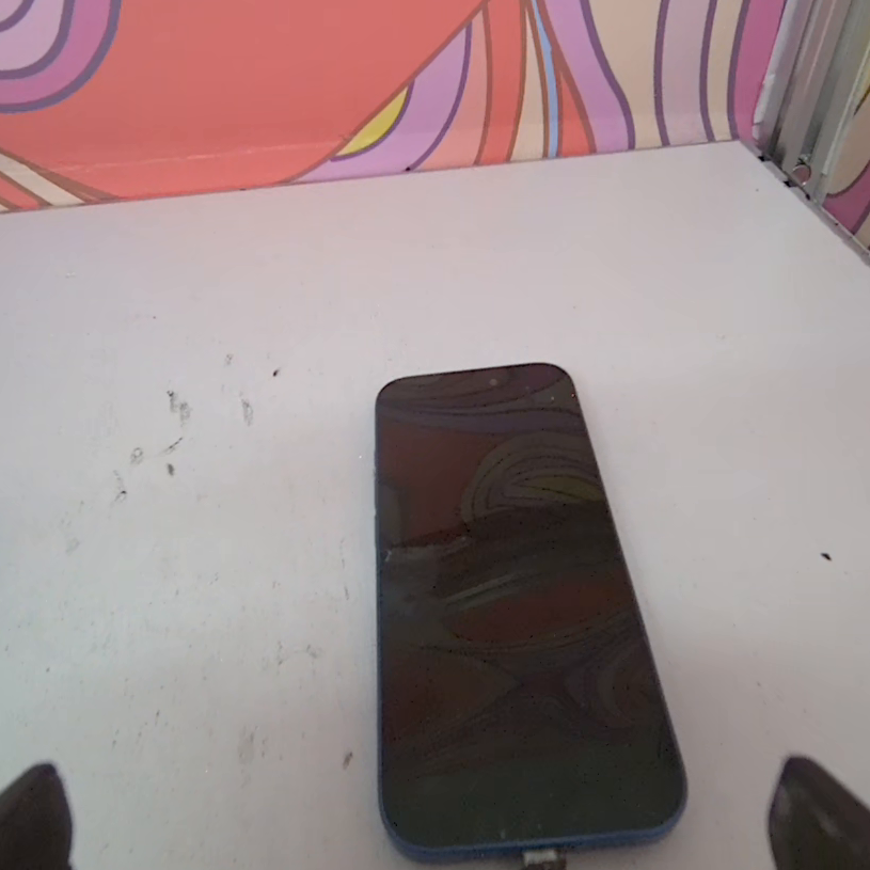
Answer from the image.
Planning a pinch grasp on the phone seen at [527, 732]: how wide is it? 72 millimetres
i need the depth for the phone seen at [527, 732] 174 millimetres
